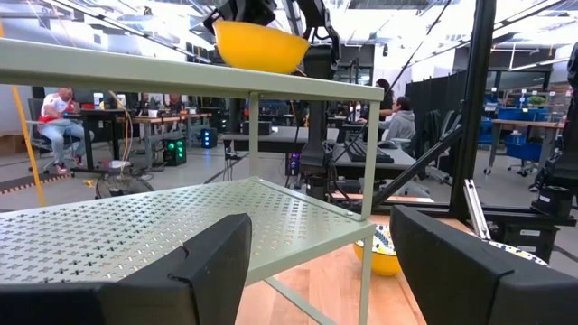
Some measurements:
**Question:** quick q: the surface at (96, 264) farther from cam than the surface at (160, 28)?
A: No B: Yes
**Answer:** A: No

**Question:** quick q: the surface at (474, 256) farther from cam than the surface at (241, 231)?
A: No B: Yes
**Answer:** A: No

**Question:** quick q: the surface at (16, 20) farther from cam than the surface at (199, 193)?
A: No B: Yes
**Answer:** B: Yes

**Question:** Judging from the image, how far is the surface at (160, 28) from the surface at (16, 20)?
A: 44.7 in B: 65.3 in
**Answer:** B: 65.3 in

